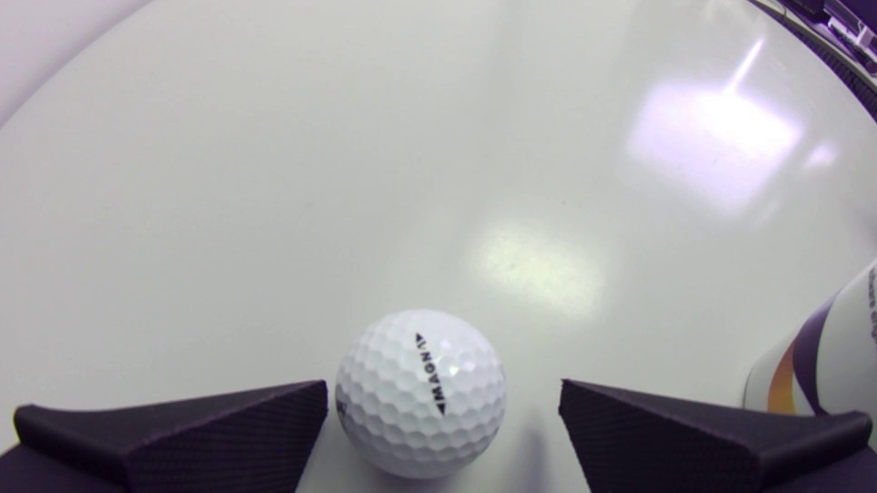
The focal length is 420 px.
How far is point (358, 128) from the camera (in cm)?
17.9
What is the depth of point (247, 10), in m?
0.246
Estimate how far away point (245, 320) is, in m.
0.132
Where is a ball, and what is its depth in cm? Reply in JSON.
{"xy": [421, 393], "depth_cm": 8.5}
